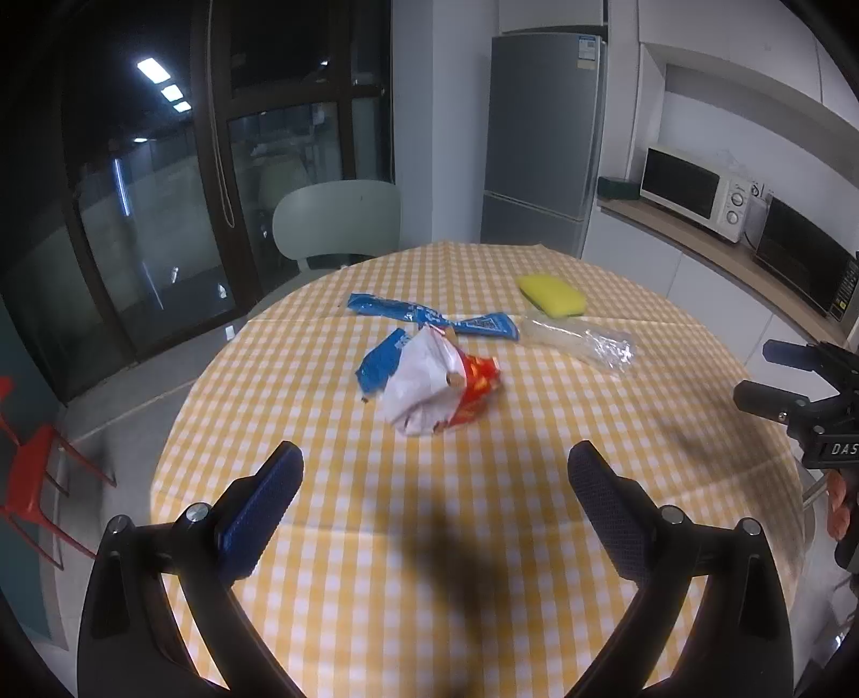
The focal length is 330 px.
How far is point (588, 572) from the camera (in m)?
0.173
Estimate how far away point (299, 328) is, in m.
0.383
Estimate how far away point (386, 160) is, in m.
1.559
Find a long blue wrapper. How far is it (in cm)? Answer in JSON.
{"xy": [365, 304], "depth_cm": 38.8}
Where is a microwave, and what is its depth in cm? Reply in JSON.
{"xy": [693, 190], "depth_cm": 76.0}
